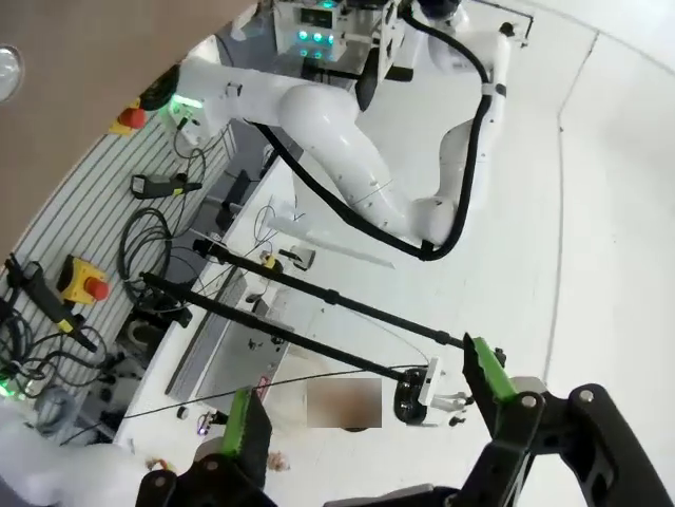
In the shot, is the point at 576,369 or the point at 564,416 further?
the point at 576,369

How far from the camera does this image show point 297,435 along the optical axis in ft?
5.53

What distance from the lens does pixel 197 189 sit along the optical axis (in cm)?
89.4

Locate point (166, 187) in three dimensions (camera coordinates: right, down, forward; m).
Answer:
(-0.377, -0.177, 0.733)

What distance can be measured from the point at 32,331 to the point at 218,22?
24.86 inches

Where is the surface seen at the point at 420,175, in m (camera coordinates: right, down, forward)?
(0.577, -0.727, 2.809)

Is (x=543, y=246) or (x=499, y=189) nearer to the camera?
(x=543, y=246)

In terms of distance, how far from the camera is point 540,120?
130.41 inches

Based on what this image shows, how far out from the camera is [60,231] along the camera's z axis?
51.2 cm

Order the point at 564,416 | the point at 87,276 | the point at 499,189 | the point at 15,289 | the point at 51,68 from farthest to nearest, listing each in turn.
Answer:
1. the point at 499,189
2. the point at 87,276
3. the point at 15,289
4. the point at 51,68
5. the point at 564,416

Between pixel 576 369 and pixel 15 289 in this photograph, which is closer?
pixel 15 289

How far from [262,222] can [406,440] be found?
123.2 cm

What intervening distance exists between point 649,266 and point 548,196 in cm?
113.0

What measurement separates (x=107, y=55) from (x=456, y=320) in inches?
86.83

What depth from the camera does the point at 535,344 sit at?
2196 millimetres

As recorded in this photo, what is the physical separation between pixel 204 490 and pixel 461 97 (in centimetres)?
374.6

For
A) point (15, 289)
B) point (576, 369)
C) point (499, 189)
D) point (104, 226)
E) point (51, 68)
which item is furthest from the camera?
point (499, 189)

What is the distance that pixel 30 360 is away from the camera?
474 millimetres

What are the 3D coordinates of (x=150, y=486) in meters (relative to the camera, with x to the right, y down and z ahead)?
(-0.058, 0.064, 0.091)

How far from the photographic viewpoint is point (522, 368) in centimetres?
212.6

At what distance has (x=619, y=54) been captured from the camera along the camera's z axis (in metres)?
2.57

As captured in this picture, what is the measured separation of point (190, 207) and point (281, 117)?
41.2cm

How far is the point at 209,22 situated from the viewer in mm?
552
